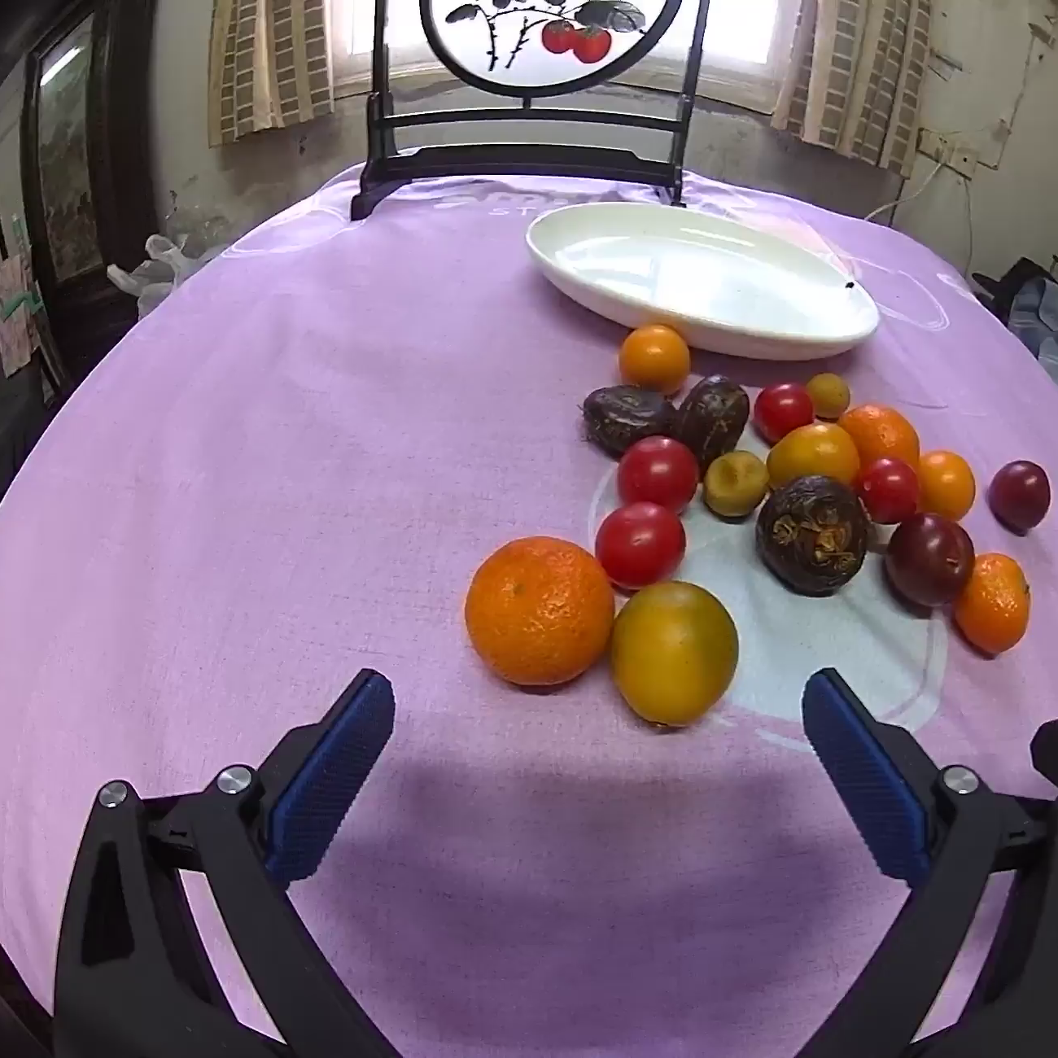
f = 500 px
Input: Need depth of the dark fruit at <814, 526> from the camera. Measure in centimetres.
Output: 16.9 cm
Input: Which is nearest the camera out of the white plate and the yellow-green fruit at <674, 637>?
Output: the yellow-green fruit
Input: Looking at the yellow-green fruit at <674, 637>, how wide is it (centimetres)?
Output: 3.6 cm
